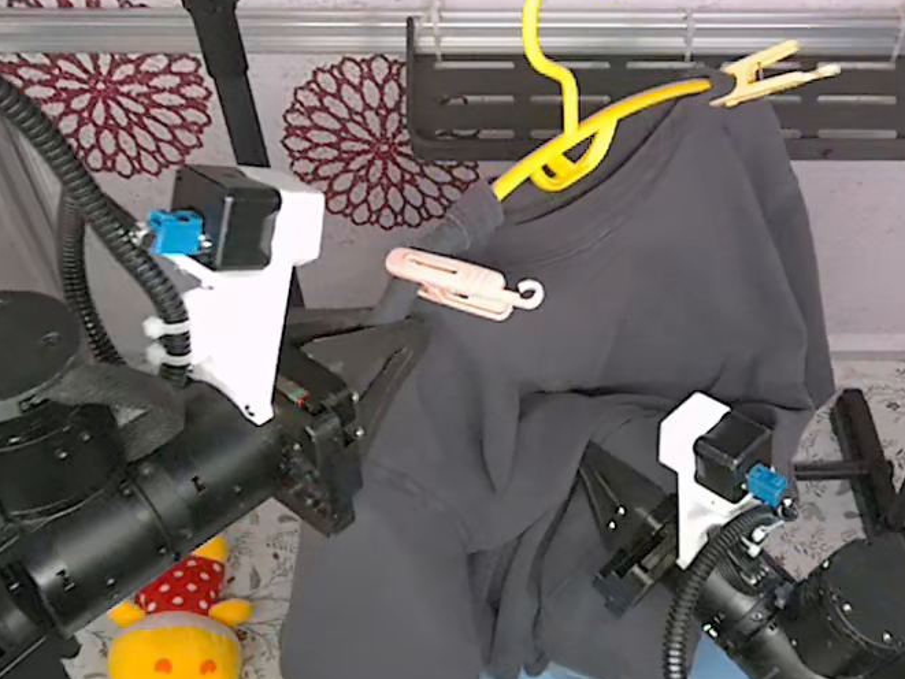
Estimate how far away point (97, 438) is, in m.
0.344
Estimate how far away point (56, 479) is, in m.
0.335
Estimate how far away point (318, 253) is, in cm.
39.0
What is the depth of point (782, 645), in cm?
53.3
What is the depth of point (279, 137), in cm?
105.3
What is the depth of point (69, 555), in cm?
36.1
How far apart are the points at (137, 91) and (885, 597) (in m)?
0.882
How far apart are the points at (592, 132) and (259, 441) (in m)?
0.233
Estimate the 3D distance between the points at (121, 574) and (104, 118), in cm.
81.0
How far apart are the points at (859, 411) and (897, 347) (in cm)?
16.6
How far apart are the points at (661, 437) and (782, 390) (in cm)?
21.2
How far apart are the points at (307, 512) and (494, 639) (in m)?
0.306
